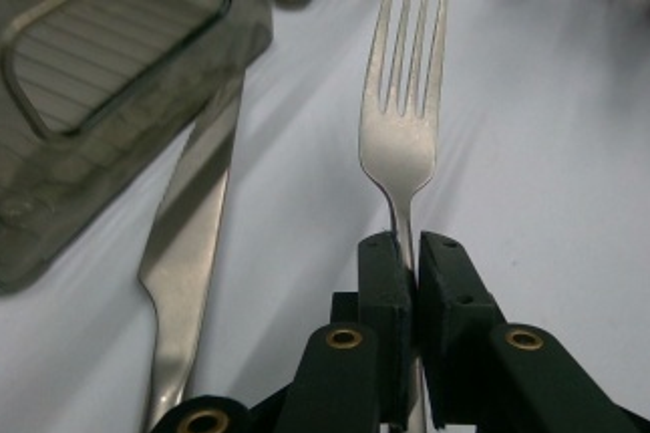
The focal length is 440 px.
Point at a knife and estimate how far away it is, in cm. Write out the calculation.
Location: (184, 272)
Edges: (145, 248), (214, 261)
Apparent size = sqrt((214 - 145)^2 + (261 - 248)^2) = 70 px
Physical size: about 2.1 cm
Distance = focal length * physical size / apparent size = 440 * 2.1 / 70 = 13.2 cm
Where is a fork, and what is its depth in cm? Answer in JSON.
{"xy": [401, 141], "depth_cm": 13.0}
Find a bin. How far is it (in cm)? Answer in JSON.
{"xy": [63, 129], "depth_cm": 11.4}
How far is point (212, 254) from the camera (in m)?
0.138
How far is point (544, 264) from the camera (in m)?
0.157
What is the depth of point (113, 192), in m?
0.140
